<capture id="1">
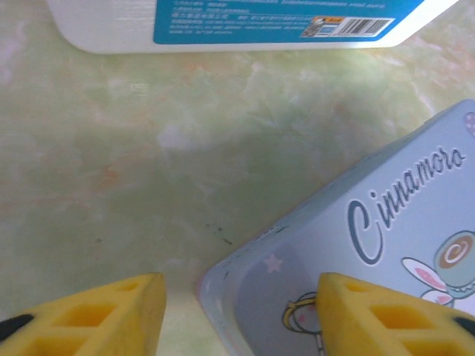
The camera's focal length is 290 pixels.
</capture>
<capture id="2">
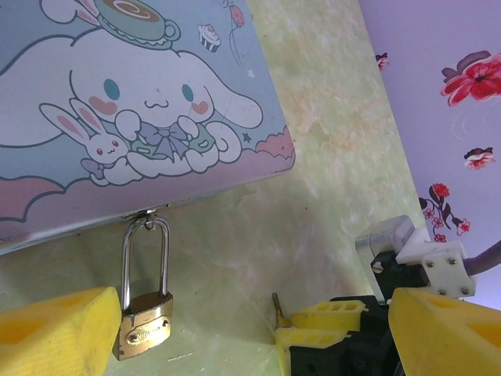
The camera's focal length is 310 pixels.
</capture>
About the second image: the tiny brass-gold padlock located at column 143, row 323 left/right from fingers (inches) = 2.1 left
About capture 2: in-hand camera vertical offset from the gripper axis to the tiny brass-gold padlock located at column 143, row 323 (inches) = 2.3 down
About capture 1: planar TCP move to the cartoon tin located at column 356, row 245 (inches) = 1.6 right / 0.0 up
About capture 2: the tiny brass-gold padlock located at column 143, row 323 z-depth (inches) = 5.9
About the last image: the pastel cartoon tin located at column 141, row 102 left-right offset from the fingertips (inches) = 1.8 left
